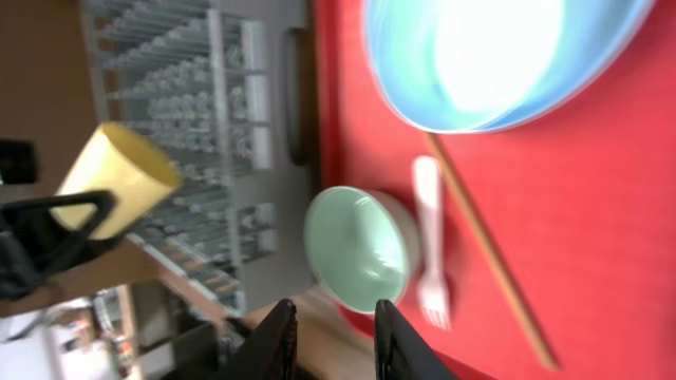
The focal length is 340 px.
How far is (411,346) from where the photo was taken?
6.5 centimetres

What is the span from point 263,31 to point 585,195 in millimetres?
309

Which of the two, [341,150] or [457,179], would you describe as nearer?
[457,179]

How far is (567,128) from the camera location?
0.719 feet

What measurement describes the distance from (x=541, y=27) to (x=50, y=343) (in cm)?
300.4

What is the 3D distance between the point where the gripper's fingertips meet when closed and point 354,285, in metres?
0.262

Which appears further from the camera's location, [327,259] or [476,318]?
[327,259]

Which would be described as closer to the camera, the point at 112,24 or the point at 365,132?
the point at 365,132

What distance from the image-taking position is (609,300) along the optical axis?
0.220 m

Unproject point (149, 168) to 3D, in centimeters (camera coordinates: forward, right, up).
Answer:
(29.5, -16.0, 1.8)

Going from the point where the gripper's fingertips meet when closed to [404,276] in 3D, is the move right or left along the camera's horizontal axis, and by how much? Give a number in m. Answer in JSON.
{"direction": "right", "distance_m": 0.056}

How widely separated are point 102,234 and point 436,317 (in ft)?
1.045

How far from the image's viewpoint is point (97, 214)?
0.279 metres

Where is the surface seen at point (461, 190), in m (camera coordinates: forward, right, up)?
(0.274, 0.101, -0.001)

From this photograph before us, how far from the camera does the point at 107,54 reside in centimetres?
62.6

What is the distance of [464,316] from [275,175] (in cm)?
23.2

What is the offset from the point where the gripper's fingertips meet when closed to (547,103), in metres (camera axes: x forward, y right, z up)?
(0.110, 0.129, 0.086)

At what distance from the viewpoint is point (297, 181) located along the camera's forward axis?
39.8 cm

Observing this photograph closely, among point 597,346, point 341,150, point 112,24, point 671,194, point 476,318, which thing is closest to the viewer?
point 671,194

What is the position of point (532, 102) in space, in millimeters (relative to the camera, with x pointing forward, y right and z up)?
(217, 126, 55)

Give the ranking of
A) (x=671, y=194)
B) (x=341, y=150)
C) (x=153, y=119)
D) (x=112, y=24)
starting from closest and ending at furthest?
1. (x=671, y=194)
2. (x=341, y=150)
3. (x=112, y=24)
4. (x=153, y=119)

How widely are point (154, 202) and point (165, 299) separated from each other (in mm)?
2147

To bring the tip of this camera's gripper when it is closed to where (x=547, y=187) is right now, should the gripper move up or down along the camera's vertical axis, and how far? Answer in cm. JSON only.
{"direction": "up", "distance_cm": 3.6}

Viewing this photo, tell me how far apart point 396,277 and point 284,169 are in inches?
6.55

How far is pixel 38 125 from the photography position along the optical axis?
0.678m

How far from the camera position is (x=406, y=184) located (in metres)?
0.314

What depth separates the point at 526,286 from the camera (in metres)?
0.255
